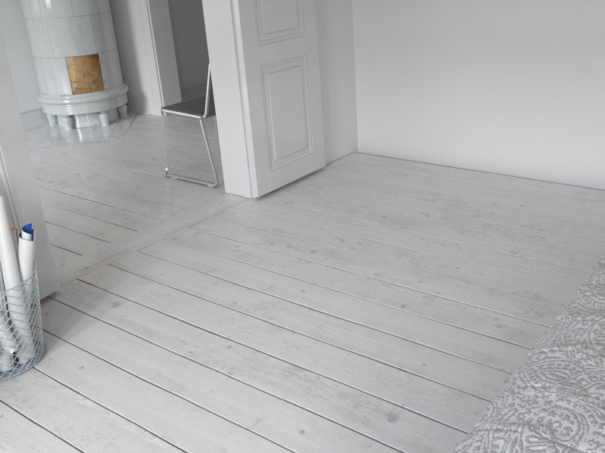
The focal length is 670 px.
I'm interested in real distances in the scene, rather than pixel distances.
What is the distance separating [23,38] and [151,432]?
479 centimetres

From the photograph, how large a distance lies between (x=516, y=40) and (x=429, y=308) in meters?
1.95

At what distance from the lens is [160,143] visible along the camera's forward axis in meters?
5.36

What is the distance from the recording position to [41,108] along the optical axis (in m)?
6.14

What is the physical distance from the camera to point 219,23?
3.70 meters

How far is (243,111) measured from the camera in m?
3.84

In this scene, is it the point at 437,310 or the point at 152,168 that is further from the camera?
the point at 152,168

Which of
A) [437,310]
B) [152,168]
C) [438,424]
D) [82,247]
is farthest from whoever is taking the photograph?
[152,168]

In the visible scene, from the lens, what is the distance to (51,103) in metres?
5.82

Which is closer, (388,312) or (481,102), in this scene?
(388,312)

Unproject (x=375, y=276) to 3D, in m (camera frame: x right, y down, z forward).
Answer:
(0.33, 0.22, 2.99)

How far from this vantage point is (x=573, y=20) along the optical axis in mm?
3587

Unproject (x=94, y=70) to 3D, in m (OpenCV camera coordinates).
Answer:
(-1.77, -1.33, 5.79)

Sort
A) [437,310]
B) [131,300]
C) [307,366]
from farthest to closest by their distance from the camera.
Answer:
[131,300] > [437,310] > [307,366]

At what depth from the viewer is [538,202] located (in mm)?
3656

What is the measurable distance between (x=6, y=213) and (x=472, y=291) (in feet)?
6.01

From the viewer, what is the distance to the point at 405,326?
2591 millimetres

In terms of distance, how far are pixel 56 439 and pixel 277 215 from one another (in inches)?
73.8

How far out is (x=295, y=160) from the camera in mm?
4187

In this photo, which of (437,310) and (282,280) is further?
(282,280)

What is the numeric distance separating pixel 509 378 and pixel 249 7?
2.39 meters

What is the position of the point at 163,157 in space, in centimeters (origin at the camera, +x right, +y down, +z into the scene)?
(-101, -51, 497)

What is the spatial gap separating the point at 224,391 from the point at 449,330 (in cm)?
87
